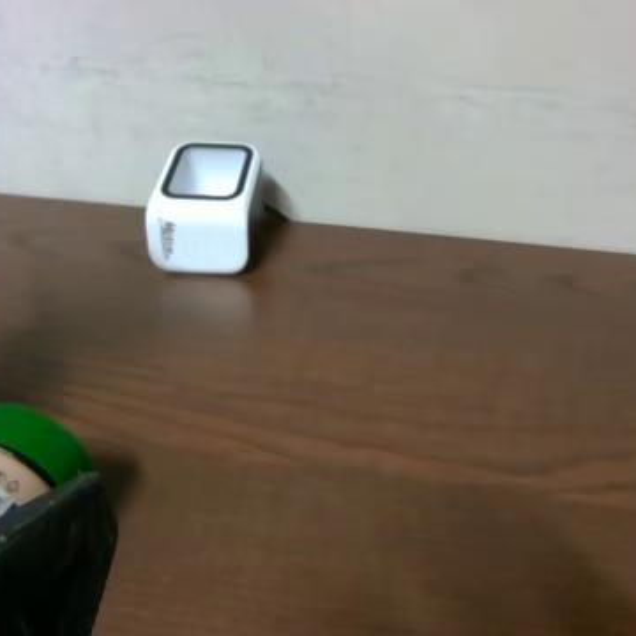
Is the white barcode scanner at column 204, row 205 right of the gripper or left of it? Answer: left
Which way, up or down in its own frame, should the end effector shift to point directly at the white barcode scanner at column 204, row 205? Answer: down
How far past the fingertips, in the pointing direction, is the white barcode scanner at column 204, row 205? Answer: 404 mm
